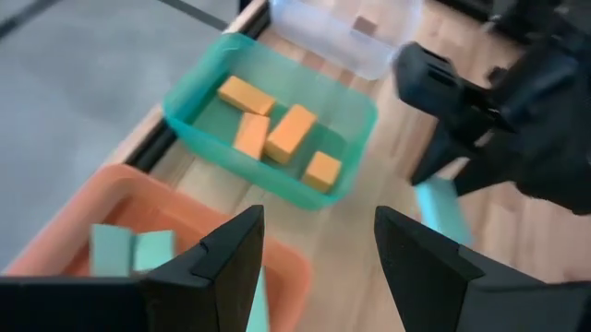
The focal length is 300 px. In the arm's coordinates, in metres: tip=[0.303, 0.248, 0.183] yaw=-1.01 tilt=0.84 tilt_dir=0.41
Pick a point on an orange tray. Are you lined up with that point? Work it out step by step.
Orange tray: pixel (122, 198)
Spot straight below the gripper: (276, 283)
Error right in the picture: about -0.146 m
Error up in the picture: about 0.068 m
Picture right, in the arm's axes = (cos(yaw), sin(yaw)) = (cos(-1.01), sin(-1.01)) = (0.532, -0.847)
Picture up, in the arm's axes = (-sin(yaw), cos(yaw)) = (0.847, 0.532)
Move = error right * picture right + error up * picture up = -0.146 * (0.532, -0.847) + 0.068 * (0.847, 0.532) = (-0.020, 0.160) m
Target = tip + move = (0.303, 0.248) + (-0.020, 0.160) = (0.283, 0.408) m
Distance to move = sqrt((-0.020)^2 + 0.160^2) = 0.161 m
Lined up (within 0.02 m)? 0.161 >= 0.02, so no
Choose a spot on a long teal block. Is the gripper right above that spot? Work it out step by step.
Long teal block: pixel (112, 238)
Spot straight below the gripper: (276, 283)
Error right in the picture: about -0.136 m
Error up in the picture: about 0.026 m
Picture right, in the arm's axes = (cos(yaw), sin(yaw)) = (cos(-1.01), sin(-1.01)) = (0.532, -0.847)
Picture up, in the arm's axes = (-sin(yaw), cos(yaw)) = (0.847, 0.532)
Move = error right * picture right + error up * picture up = -0.136 * (0.532, -0.847) + 0.026 * (0.847, 0.532) = (-0.050, 0.129) m
Target = tip + move = (0.303, 0.248) + (-0.050, 0.129) = (0.253, 0.377) m
Distance to move = sqrt((-0.050)^2 + 0.129^2) = 0.138 m
Lined up (within 0.02 m)? 0.138 >= 0.02, so no
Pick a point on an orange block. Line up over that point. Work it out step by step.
Orange block: pixel (290, 132)
Spot straight below the gripper: (276, 283)
Error right in the picture: about 0.007 m
Error up in the picture: about 0.148 m
Picture right, in the arm's axes = (cos(yaw), sin(yaw)) = (cos(-1.01), sin(-1.01)) = (0.532, -0.847)
Picture up, in the arm's axes = (-sin(yaw), cos(yaw)) = (0.847, 0.532)
Move = error right * picture right + error up * picture up = 0.007 * (0.532, -0.847) + 0.148 * (0.847, 0.532) = (0.129, 0.073) m
Target = tip + move = (0.303, 0.248) + (0.129, 0.073) = (0.432, 0.321) m
Distance to move = sqrt(0.129^2 + 0.073^2) = 0.148 m
Already lined up (within 0.02 m)? 0.148 >= 0.02, so no
